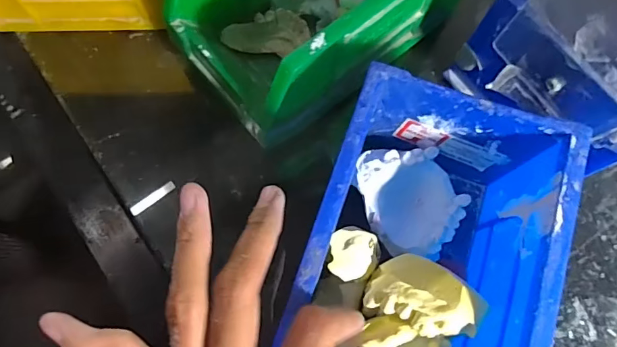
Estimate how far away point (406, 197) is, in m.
0.236
